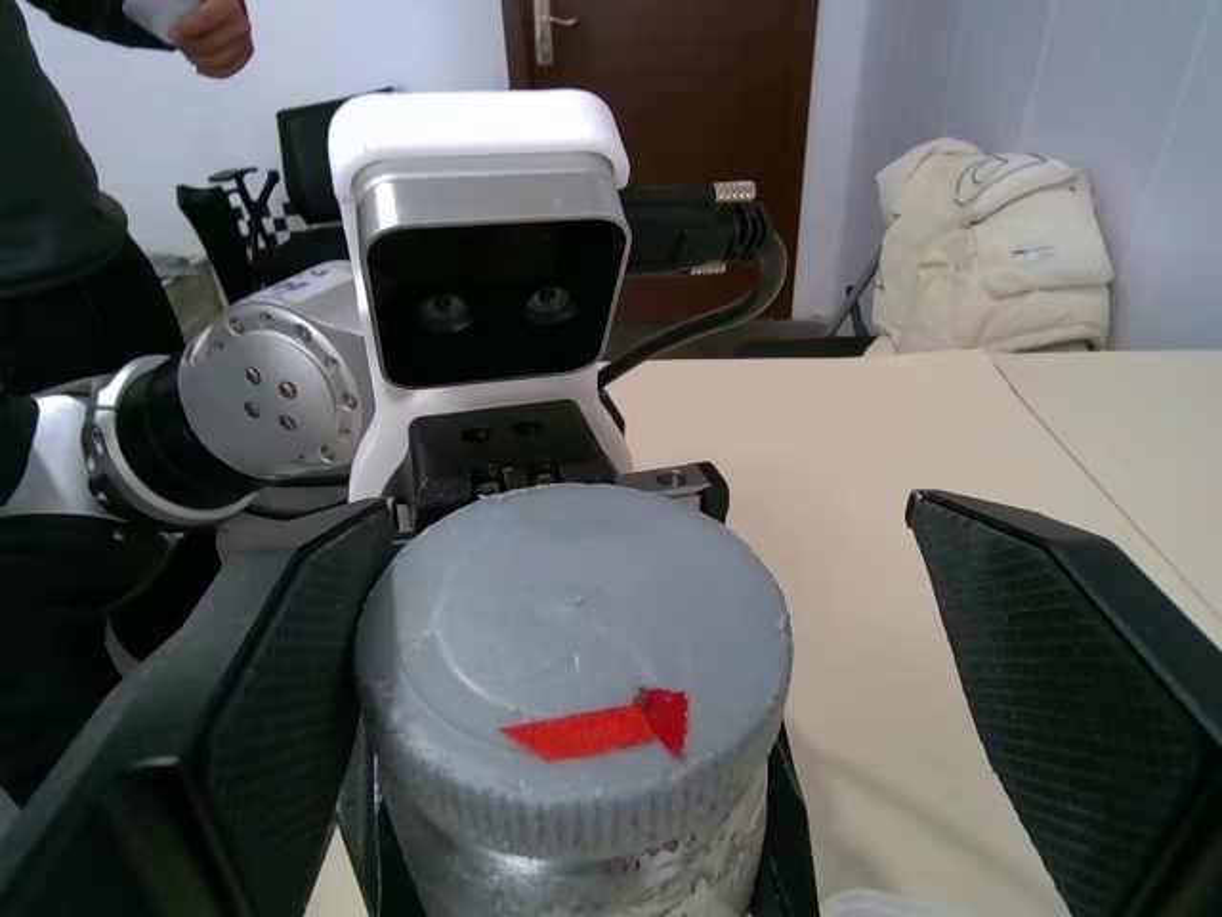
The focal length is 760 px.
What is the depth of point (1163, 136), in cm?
86.3
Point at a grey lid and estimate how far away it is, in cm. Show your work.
Location: (545, 602)
Opposite edges: (358, 670), (789, 670)
Apparent size = 789 - 358 = 431 px
Real size ≈ 4.3 cm
Distance = focal length × real size / apparent size = 760 × 4.3 / 431 = 7.6 cm
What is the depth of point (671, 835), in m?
0.067
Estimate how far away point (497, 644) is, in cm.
7.7
